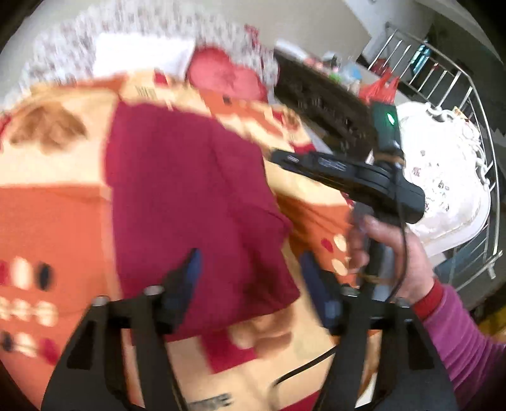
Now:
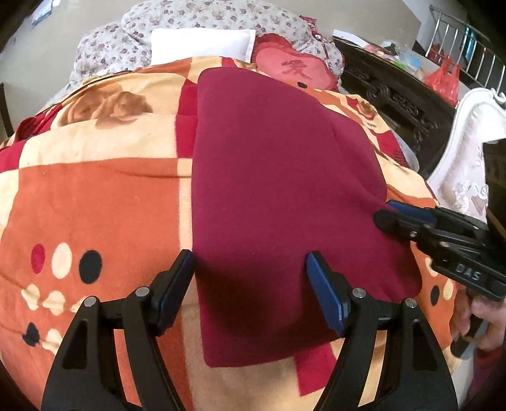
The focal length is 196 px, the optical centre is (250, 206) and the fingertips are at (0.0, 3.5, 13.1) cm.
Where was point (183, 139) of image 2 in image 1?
[105, 168]
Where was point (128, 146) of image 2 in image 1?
[63, 172]
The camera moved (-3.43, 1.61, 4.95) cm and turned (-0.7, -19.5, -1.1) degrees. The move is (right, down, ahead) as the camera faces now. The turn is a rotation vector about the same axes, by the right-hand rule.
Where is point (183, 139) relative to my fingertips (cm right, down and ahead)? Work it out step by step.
Match in image 1: (105, 168)
Lens distortion: too large to triangulate
Estimated depth ~ 19.1 cm
Right of the camera ~ -7.1 cm
Down from the camera ~ -7.2 cm
Offset = (right, down, depth) - fingertips = (-7.1, -7.2, 19.1) - (0.0, 3.5, 13.1) = (-7.1, -10.7, 6.0) cm
Between the fingers? no
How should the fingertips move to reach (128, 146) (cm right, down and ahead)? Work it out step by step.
Match in image 1: (63, 172)
Lens distortion: too large to triangulate
Estimated depth ~ 17.2 cm
Right of the camera ~ -13.0 cm
Down from the camera ~ -6.4 cm
Offset = (right, down, depth) - fingertips = (-13.0, -6.4, 17.2) - (0.0, 3.5, 13.1) = (-13.0, -9.9, 4.1) cm
Between the fingers? no
